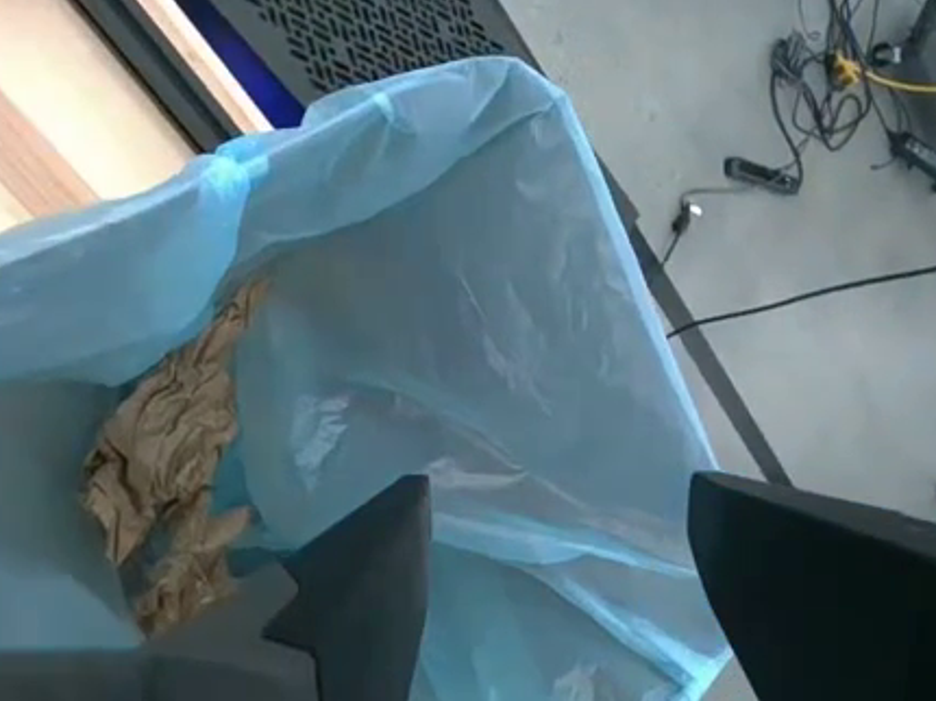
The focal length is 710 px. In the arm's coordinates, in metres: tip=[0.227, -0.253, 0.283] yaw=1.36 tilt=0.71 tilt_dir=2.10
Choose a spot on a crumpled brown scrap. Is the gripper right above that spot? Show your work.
Crumpled brown scrap: at (175, 473)
Spot straight below the gripper: (560, 497)
Gap right in the image ≈ -0.024 m
Gap up in the image ≈ -0.004 m
Image right, in the arm's axes = (cos(yaw), sin(yaw)) = (cos(1.36), sin(1.36)) = (0.209, 0.978)
Image up, in the arm's axes = (-sin(yaw), cos(yaw)) = (-0.978, 0.209)
Move = gap right × image right + gap up × image up = -0.024 × (0.209, 0.978) + (-0.004) × (-0.978, 0.209) = (-0.001, -0.024) m
New position = tip + move = (0.227, -0.253) + (-0.001, -0.024) = (0.226, -0.277) m
Distance to move = √((-0.001)² + (-0.024)²) = 0.024 m
Lined up (within 0.02 m)? 0.024 ≥ 0.02, so no
